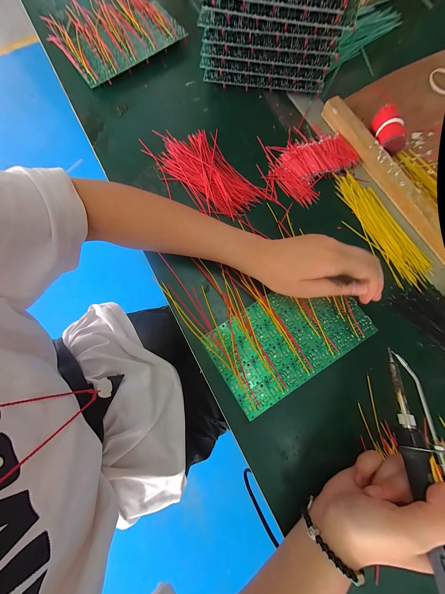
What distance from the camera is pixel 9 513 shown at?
138 mm

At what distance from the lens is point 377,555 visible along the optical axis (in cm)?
16.1

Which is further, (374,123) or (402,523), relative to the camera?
(374,123)

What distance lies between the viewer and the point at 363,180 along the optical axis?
287mm

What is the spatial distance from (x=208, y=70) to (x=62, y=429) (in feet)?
1.60

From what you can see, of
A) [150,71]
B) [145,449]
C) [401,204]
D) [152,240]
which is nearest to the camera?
[152,240]

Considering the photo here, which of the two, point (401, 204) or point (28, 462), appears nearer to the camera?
point (28, 462)

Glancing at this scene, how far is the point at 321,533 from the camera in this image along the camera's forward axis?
0.579ft

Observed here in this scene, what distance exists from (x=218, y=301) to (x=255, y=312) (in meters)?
0.05

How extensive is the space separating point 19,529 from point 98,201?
10.59 inches

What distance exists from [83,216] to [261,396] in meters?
0.27

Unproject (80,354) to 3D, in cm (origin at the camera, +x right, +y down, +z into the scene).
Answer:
(-22.3, 9.1, 32.5)

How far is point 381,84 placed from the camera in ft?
0.99

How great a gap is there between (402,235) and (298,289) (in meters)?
0.19

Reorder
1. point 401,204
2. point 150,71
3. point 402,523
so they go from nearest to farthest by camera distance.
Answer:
point 402,523, point 401,204, point 150,71

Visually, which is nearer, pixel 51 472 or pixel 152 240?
pixel 51 472

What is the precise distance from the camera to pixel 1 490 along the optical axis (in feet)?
0.46

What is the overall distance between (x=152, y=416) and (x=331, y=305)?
11.67 inches

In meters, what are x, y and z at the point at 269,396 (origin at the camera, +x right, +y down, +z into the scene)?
(0.051, 0.107, 0.224)

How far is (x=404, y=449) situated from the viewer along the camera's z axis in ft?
0.56

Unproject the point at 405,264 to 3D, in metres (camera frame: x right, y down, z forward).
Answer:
(0.230, -0.041, 0.260)

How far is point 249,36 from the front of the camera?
262mm

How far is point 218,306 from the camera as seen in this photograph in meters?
0.26
